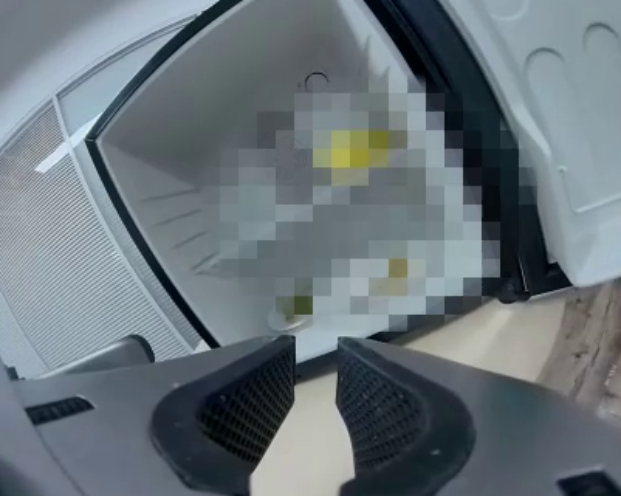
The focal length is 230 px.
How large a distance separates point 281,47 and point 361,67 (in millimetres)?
130

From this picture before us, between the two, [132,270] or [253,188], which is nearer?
[253,188]

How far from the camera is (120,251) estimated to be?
1136mm

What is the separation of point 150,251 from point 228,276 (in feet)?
0.458

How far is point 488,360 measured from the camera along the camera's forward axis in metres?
0.202

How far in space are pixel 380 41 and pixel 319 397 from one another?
0.431m

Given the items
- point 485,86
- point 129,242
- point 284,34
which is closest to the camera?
point 485,86

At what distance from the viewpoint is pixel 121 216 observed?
27.2cm

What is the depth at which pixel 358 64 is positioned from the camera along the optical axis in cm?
25.5

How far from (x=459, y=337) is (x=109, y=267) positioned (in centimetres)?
161.4

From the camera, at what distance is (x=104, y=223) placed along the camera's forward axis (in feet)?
3.588

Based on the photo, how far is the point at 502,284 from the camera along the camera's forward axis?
0.236 m

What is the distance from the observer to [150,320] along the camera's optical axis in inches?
48.25

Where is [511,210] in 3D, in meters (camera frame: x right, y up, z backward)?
(0.181, 0.031, -0.168)

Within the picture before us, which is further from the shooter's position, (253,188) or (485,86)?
(253,188)

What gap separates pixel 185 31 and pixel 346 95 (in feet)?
0.908

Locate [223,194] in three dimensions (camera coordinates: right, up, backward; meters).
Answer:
(-0.178, 0.107, -0.453)

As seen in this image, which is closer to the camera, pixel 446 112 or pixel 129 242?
pixel 446 112

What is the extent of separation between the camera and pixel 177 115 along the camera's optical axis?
0.974ft

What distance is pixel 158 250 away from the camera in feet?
0.938

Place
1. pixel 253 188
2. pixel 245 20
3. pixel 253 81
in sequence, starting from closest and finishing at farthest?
pixel 245 20, pixel 253 81, pixel 253 188

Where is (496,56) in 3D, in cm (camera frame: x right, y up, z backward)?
(14.3, 14.3, -11.5)

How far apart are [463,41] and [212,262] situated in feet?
1.243
